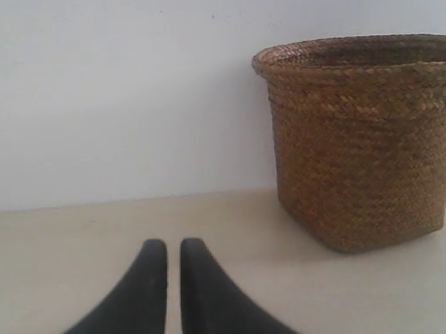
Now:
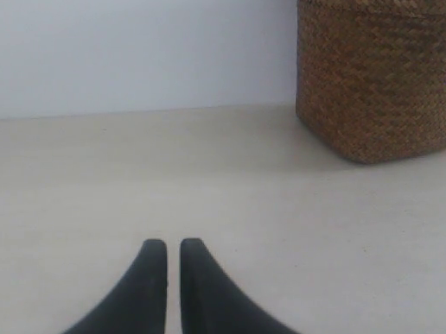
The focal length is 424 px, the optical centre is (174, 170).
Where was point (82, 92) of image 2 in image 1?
[71, 187]
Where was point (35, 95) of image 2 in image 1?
[25, 191]
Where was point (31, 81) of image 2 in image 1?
[21, 178]
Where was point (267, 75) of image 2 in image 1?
[248, 164]
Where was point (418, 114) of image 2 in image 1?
[393, 206]
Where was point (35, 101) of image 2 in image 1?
[24, 197]
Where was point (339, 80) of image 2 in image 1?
[315, 175]
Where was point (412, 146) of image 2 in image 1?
[391, 235]
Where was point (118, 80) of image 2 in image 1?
[106, 174]
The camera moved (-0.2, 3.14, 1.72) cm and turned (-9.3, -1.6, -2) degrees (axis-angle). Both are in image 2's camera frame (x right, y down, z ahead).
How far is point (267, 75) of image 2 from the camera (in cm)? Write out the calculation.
Same point in image 1: (248, 164)
Lens distortion: small
Without the rotation = (248, 164) rotated by (9.3, 1.6, 2) degrees = (263, 97)
Disparity in y = 97 - 75 = 22 px
Pixels from centre = 97 - 170 = -73 px
Depth = (focal length * move down - pixels from centre * move ahead) / disparity = (424 * 3.14 - (-73) * 1.72) / 22 = (1331.36 - (-125.56)) / 22 = 1456.92 / 22 = 66.2 cm
